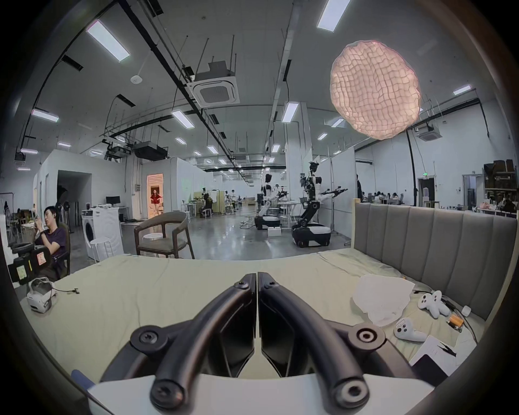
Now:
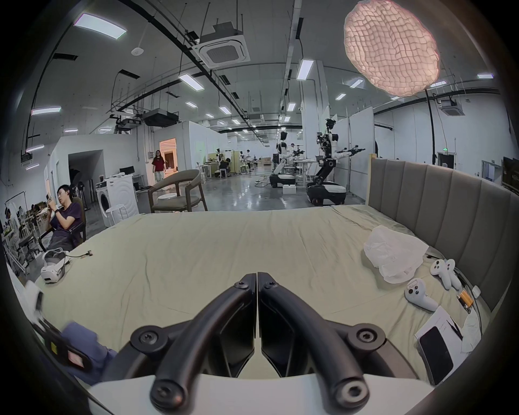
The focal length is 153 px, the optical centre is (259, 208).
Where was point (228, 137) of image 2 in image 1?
[213, 176]
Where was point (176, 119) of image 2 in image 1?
[165, 154]
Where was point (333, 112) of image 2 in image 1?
[316, 152]
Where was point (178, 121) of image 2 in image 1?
[166, 157]
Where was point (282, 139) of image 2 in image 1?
[267, 182]
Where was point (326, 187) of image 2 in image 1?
[311, 229]
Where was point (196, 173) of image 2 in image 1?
[183, 216]
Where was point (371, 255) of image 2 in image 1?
[360, 302]
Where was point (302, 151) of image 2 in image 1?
[286, 193]
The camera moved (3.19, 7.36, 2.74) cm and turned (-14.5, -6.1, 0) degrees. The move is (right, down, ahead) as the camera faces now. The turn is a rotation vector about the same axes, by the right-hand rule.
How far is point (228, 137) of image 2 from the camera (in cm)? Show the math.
Same point in image 1: (213, 176)
Lens distortion: small
Corrected for the turn = (213, 176) rotated by (14.5, 6.1, 0) degrees = (227, 134)
Disparity in y = 134 - 137 = -3 px, too small to triangulate
Depth ≈ 722.0 cm
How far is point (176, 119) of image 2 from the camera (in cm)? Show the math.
Same point in image 1: (165, 154)
Lens distortion: too large to triangulate
Depth ≈ 582.3 cm
